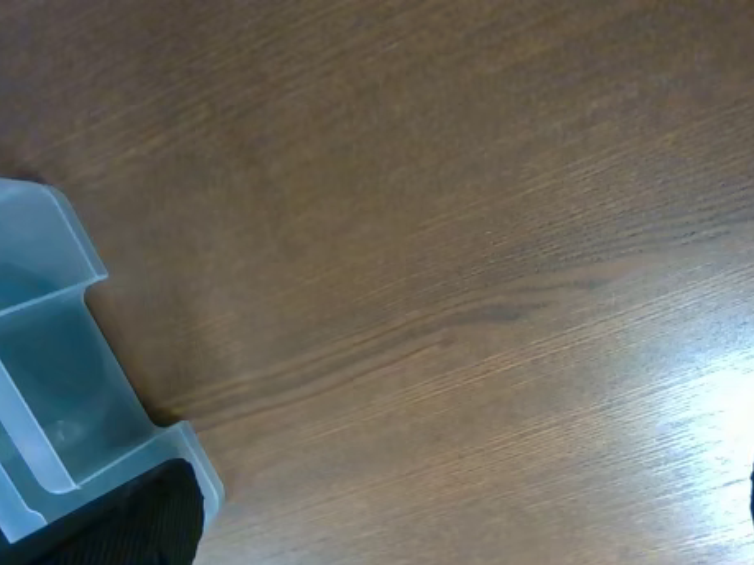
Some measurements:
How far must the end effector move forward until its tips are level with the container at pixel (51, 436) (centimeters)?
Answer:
In the gripper's forward direction, the gap from the tips to the container at pixel (51, 436) measures 13.9 cm.
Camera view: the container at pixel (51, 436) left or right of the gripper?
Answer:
To line up with the container at pixel (51, 436), the gripper must shift left.
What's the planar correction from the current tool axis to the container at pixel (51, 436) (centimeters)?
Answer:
The sideways and vertical offset from the gripper's axis to the container at pixel (51, 436) is 20.4 cm left and 10.5 cm down.
